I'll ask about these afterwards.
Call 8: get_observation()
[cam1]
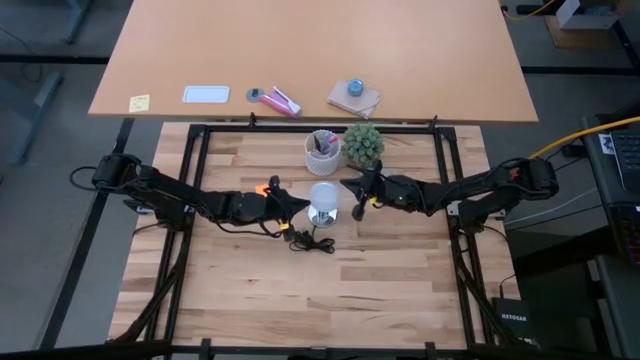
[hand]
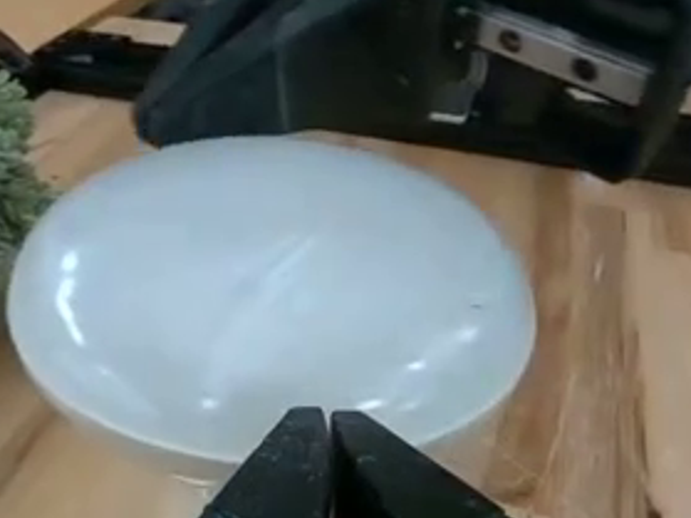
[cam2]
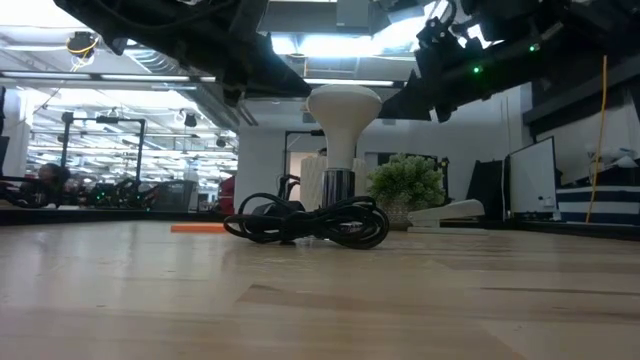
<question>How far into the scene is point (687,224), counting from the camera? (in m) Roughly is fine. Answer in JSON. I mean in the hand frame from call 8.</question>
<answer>{"value_m": 0.51}</answer>
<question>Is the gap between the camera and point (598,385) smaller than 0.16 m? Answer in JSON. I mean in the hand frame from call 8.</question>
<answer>{"value": false}</answer>
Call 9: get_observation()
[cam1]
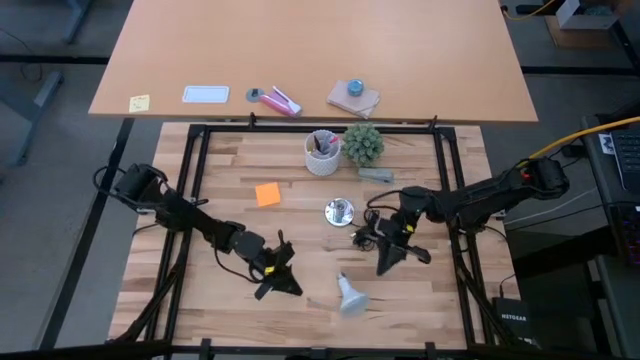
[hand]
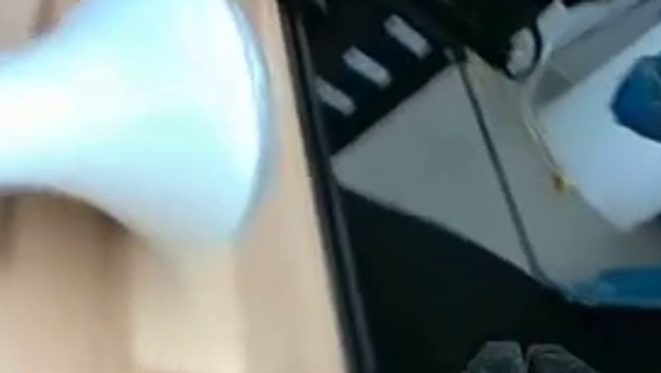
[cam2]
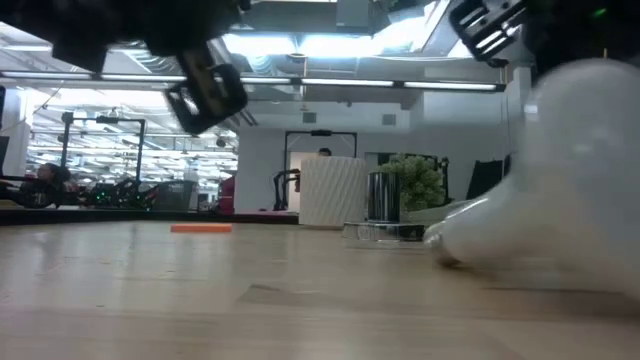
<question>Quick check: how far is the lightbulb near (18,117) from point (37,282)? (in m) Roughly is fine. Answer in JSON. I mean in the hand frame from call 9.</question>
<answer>{"value_m": 0.05}</answer>
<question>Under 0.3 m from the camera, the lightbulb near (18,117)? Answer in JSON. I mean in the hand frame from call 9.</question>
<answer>{"value": true}</answer>
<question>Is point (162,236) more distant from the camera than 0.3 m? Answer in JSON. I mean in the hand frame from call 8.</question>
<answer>{"value": false}</answer>
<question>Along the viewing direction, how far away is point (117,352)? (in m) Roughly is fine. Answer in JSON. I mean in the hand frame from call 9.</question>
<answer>{"value_m": 0.23}</answer>
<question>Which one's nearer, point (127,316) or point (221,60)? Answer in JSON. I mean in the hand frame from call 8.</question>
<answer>{"value": "point (127,316)"}</answer>
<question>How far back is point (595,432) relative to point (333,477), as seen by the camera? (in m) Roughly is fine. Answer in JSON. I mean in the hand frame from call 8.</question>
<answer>{"value_m": 0.27}</answer>
